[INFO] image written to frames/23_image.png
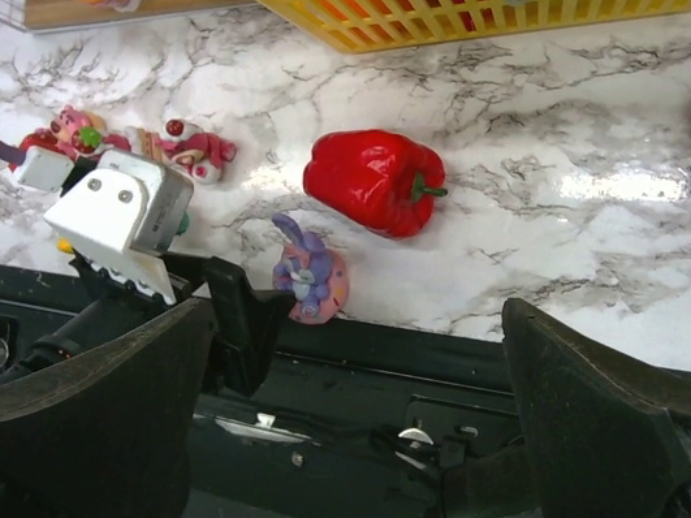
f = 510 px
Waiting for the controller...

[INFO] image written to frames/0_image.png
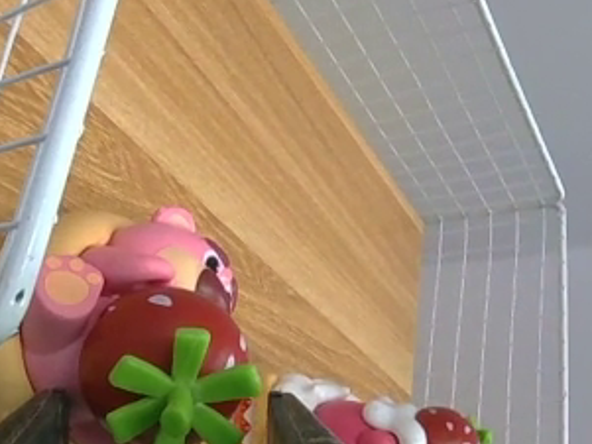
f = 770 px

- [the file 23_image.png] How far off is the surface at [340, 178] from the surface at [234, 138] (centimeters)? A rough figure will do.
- ~15cm
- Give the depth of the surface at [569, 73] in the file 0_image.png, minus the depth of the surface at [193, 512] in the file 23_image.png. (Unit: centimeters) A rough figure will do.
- 21cm
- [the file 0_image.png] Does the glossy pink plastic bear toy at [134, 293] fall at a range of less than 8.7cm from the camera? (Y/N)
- N
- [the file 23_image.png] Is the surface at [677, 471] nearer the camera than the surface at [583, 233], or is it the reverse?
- the surface at [677, 471]
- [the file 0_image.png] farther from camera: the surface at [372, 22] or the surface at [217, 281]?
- the surface at [372, 22]
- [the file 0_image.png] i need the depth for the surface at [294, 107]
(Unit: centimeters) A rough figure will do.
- ~30cm
